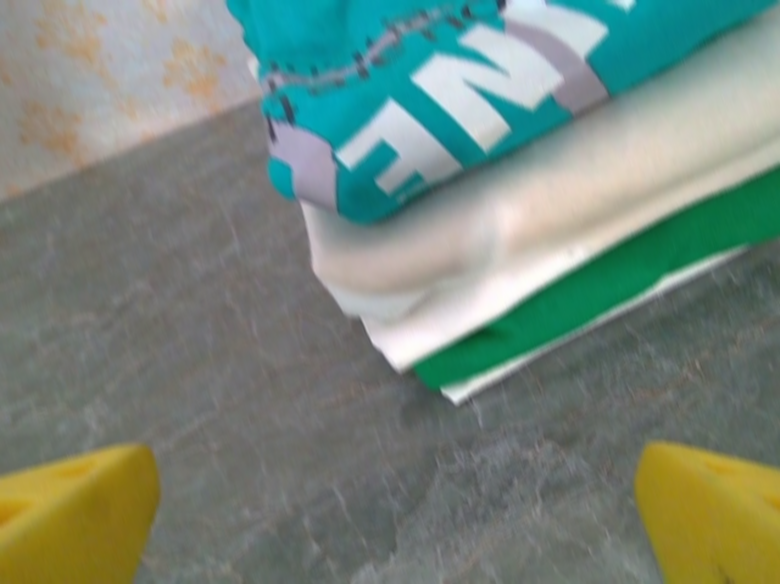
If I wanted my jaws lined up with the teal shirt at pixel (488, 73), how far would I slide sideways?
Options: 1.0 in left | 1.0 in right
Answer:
1.0 in right
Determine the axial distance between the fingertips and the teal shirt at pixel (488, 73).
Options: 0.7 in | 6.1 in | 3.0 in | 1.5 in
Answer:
3.0 in
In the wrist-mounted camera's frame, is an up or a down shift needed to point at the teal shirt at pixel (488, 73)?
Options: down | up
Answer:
up
